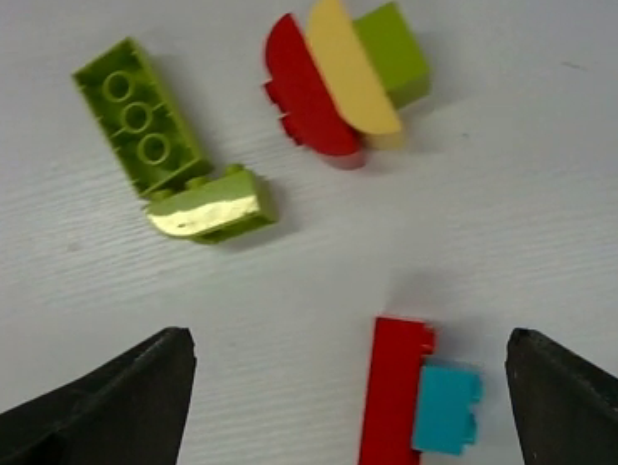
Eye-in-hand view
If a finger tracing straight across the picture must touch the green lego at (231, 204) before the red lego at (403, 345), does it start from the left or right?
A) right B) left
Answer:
B
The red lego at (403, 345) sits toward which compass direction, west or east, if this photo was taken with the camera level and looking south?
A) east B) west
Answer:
B
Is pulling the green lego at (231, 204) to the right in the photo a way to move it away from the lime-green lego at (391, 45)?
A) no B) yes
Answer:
A
